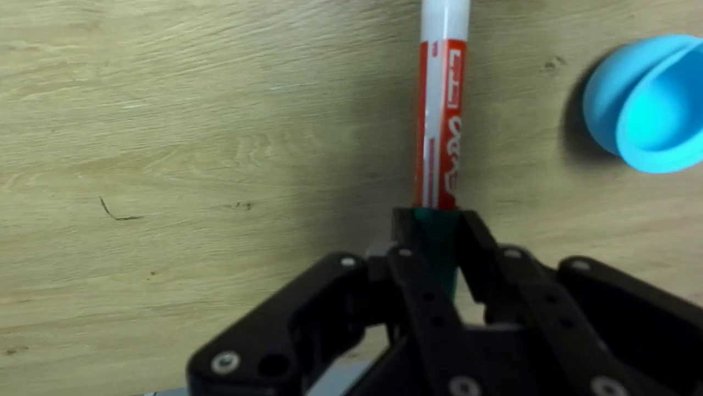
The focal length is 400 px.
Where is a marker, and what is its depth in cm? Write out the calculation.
Location: (442, 121)
Opposite edges: (419, 102), (461, 105)
Span in the image = sqrt((461 - 419)**2 + (105 - 102)**2) = 42 px
Real span ~ 1.6 cm
Distance from the camera = focal length * real span / span in the image = 400 * 1.6 / 42 = 15.2 cm
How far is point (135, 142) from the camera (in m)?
0.351
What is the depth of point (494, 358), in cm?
8.7
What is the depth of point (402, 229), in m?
0.150
